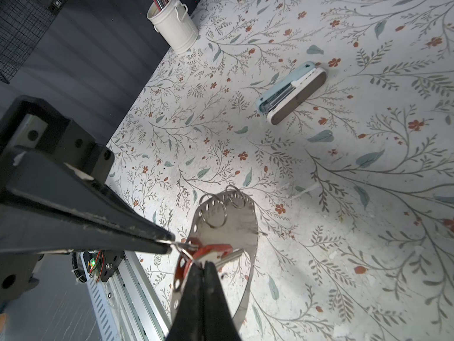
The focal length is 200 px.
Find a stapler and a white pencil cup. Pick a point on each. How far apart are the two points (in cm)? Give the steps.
Stapler: pixel (281, 99), depth: about 31.5 cm
White pencil cup: pixel (172, 22), depth: about 52.0 cm
Gap in the image plane: about 32.5 cm
Depth gap = 52.0 - 31.5 = 20.5 cm
Total distance = sqrt(gap in the image plane^2 + depth gap^2) = sqrt(32.5^2 + 20.5^2) = 38.4 cm
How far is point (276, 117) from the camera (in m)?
0.317
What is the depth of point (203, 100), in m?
0.461
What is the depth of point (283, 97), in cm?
31.5
